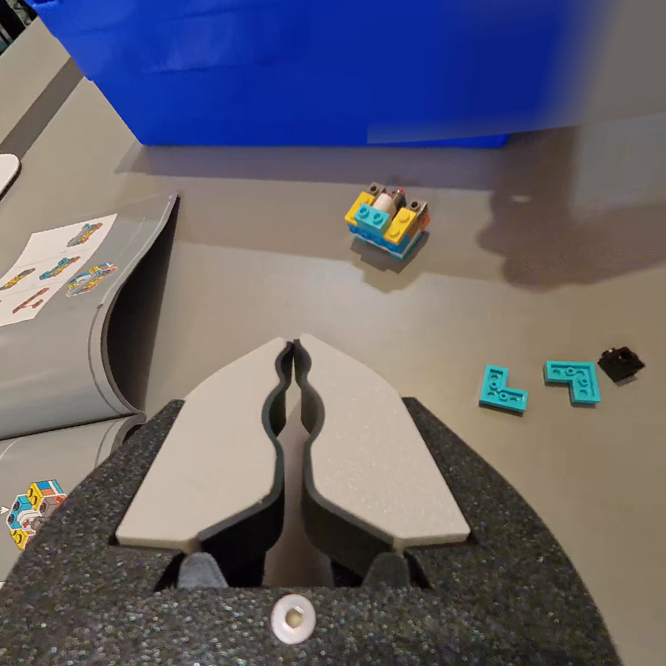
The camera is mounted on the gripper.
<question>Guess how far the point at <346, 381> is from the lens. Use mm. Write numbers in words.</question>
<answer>one hundred two millimetres</answer>
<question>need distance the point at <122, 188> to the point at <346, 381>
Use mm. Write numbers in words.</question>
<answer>two hundred sixty-nine millimetres</answer>
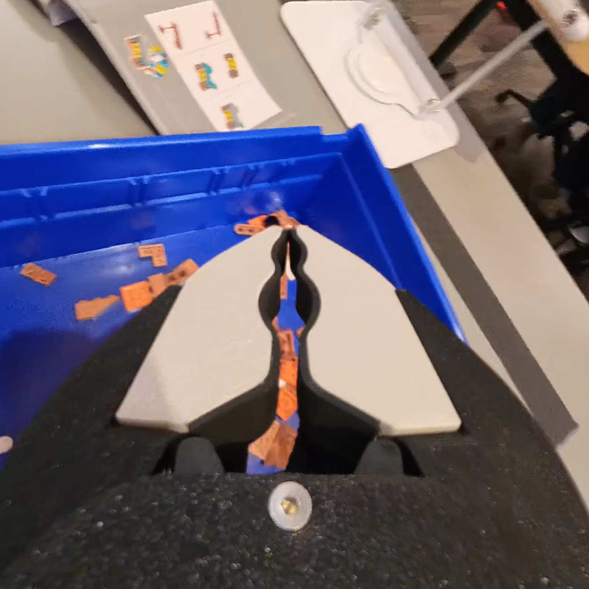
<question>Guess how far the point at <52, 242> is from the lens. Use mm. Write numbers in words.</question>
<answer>two hundred eight millimetres</answer>
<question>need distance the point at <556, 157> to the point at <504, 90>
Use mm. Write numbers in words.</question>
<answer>five hundred ninety-four millimetres</answer>
